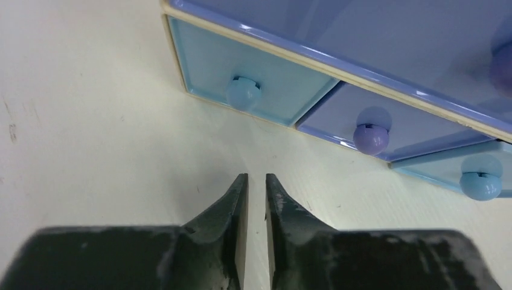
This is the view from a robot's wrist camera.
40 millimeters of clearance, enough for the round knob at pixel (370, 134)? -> Yes
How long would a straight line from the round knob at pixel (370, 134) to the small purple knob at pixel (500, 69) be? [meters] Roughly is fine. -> The distance separating the round knob at pixel (370, 134) and the small purple knob at pixel (500, 69) is roughly 0.07 meters.
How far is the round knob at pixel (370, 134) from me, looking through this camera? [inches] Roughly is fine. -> The round knob at pixel (370, 134) appears at a camera distance of 6 inches.
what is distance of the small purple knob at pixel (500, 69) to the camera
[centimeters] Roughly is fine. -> Measured from the camera, the small purple knob at pixel (500, 69) is 8 centimeters away.
